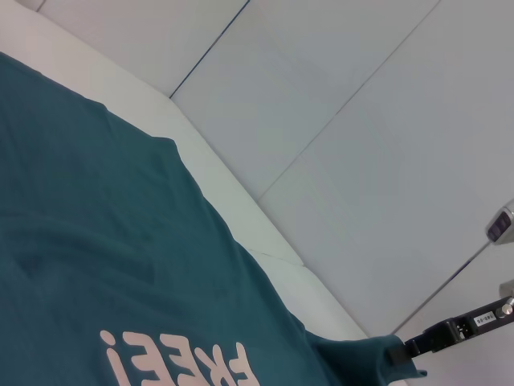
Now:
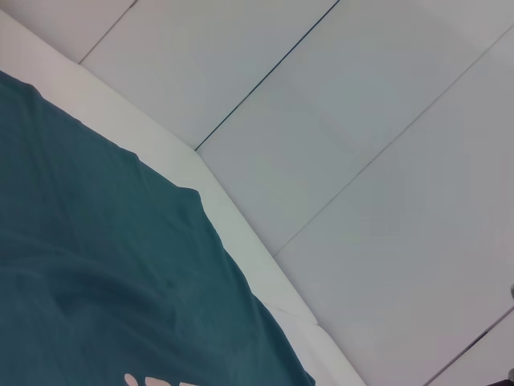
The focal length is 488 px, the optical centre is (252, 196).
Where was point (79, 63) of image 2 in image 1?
[37, 10]
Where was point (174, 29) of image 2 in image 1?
out of view
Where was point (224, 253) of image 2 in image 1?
[204, 202]
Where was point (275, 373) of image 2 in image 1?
[260, 317]
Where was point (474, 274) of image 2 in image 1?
[455, 207]
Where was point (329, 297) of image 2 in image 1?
[314, 238]
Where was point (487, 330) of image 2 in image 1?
[469, 261]
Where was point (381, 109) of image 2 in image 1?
[359, 43]
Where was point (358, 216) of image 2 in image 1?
[339, 156]
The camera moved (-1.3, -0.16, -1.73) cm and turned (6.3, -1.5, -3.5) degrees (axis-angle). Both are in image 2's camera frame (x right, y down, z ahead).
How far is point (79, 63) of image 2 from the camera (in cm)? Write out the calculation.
Same point in image 1: (37, 10)
Lens distortion: small
Corrected for the turn = (37, 10) rotated by (-6.3, 1.5, 3.5) degrees = (69, 59)
Disparity in x = 69 - 79 = -10 px
Pixels from centre = 69 - 252 = -183 px
Depth = (focal length * move right - pixels from centre * move ahead) / disparity = (488 * (-1.3) - (-183) * (-1.73)) / (-10) = (-634.4 - 316.59) / (-10) = -950.99 / (-10) = 95.1 cm
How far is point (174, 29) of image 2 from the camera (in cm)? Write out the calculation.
Same point in image 1: out of view, so can't triangulate
Depth by eye: about 101.0 cm
